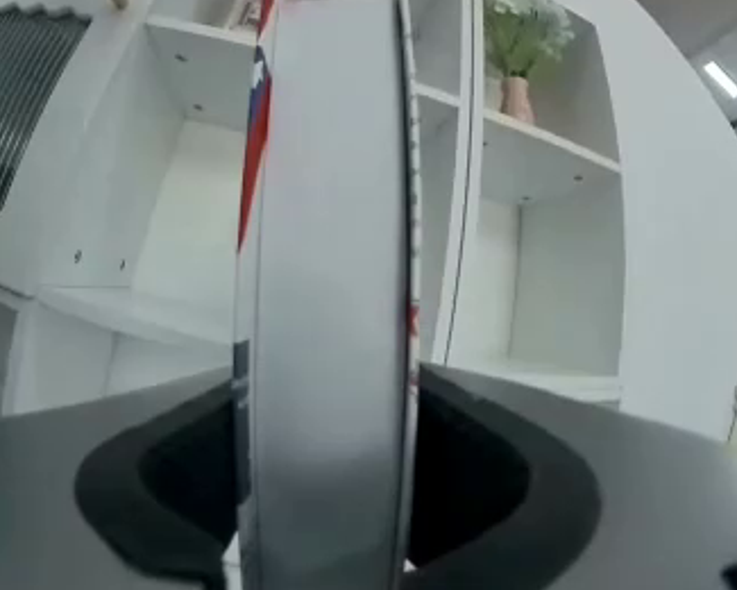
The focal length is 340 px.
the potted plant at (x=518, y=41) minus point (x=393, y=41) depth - 0.332 m
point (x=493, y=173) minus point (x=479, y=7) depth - 0.151 m
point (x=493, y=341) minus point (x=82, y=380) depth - 0.272 m
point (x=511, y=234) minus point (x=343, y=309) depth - 0.566 m
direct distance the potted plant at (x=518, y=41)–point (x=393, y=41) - 0.506 m
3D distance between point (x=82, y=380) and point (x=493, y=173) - 0.663 m
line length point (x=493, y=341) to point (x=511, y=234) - 0.206 m
